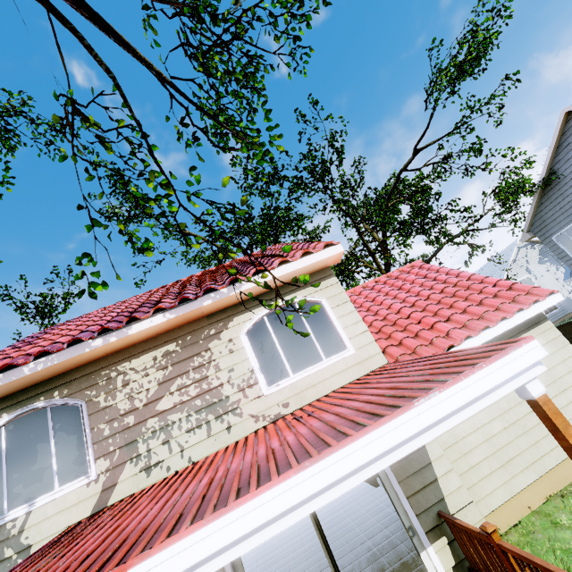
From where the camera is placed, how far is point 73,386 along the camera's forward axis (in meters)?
5.35

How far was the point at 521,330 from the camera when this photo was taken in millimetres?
7340

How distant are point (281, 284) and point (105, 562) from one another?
4.94 m

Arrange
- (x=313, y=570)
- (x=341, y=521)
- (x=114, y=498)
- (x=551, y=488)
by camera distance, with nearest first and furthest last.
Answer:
(x=114, y=498) < (x=551, y=488) < (x=313, y=570) < (x=341, y=521)

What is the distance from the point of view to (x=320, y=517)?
32.0 ft

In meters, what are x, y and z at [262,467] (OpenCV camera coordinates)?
(-0.22, 1.72, 2.70)

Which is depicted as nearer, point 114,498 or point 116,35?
point 116,35

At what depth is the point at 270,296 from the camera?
632 centimetres

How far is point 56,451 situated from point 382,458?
5.59m

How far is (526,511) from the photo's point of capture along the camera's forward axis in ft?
18.5

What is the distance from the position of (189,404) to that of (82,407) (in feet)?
6.24

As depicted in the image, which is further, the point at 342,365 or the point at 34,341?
the point at 34,341

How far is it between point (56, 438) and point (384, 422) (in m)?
5.73

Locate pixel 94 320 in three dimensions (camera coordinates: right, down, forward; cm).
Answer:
(-481, 86, 718)

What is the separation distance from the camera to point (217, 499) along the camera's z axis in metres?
2.39

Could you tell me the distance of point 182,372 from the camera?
5.53 meters

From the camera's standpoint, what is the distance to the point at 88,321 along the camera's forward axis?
282 inches

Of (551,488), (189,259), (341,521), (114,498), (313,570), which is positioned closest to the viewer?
(114,498)

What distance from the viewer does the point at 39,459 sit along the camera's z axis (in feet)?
15.9

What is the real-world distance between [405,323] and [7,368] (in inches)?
345

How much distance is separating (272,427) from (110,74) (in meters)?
5.08

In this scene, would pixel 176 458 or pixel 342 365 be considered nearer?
pixel 176 458

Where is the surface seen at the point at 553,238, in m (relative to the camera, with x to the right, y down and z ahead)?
(14.13, -2.52, 15.09)
